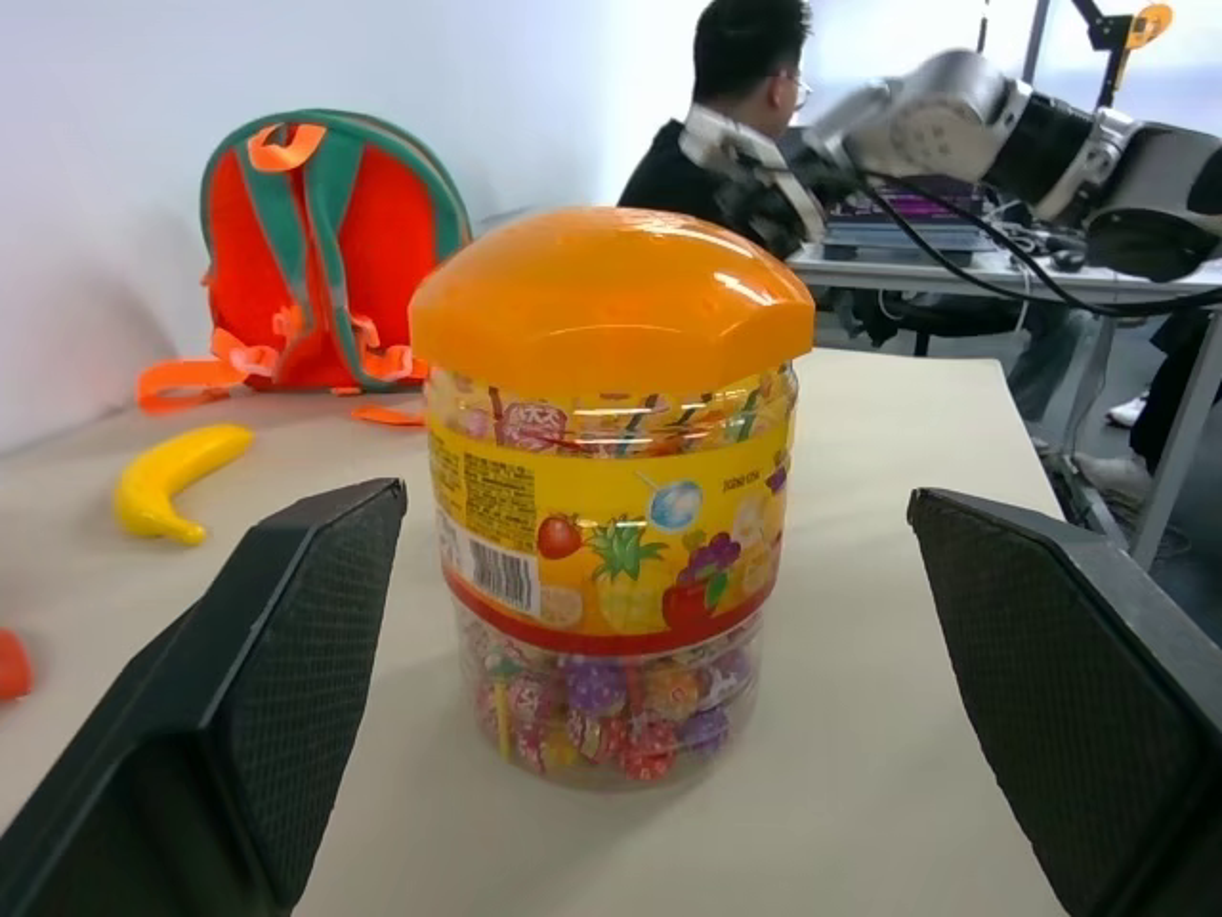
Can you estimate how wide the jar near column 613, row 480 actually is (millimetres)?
116 mm
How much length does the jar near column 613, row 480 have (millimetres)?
189 mm
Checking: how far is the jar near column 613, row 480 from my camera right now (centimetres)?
21.8 cm
